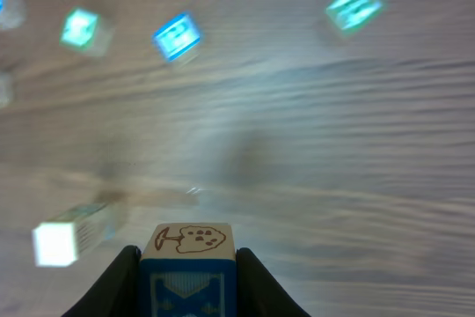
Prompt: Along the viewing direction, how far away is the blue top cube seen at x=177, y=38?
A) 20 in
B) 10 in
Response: B)

